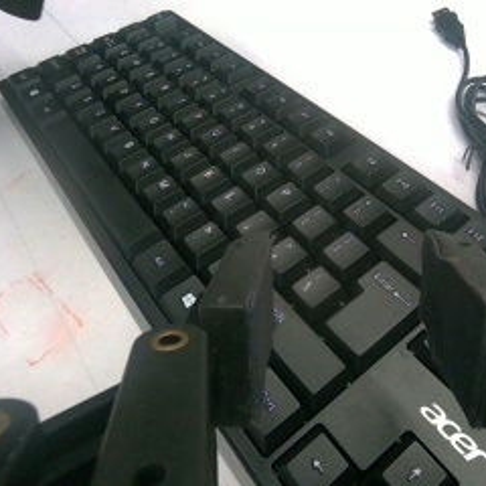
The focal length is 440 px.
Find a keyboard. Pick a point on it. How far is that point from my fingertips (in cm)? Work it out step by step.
Where the fingertips would meet: pixel (343, 268), depth ≈ 11.2 cm
Keyboard: pixel (195, 156), depth ≈ 20.9 cm
Forward = object depth - fingertip depth = 20.9 - 11.2 = 9.7 cm
Right of the fingertips ≈ -6.3 cm
Down from the fingertips ≈ -4.7 cm
Total distance = √(forward² + right² + down²) = √(9.7² + (-6.3)² + (-4.7)²) = 12.5 cm
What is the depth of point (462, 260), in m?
0.085
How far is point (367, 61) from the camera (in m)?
0.294
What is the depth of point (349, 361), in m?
0.145
